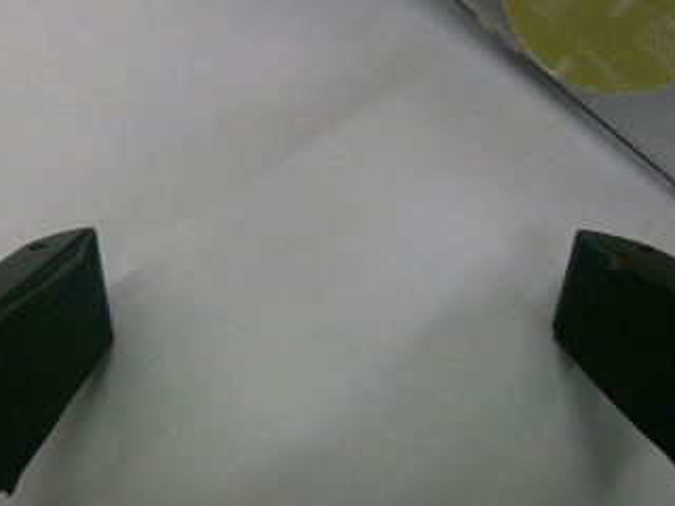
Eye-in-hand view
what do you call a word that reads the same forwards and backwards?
It's called a palindrome.

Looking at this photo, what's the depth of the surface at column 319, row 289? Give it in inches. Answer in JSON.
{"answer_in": 4.0}

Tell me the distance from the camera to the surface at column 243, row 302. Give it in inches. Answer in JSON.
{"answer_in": 3.9}

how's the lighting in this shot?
fairly dim, with soft shadows

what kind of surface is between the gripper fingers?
a plain, pale grey-white surface

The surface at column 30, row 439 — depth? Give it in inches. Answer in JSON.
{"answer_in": 2.4}

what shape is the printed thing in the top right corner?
It looks round, with part of it cut off by the edge of the photo.

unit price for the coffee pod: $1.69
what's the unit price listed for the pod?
$1.69

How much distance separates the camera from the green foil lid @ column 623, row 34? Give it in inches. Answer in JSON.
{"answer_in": 4.0}

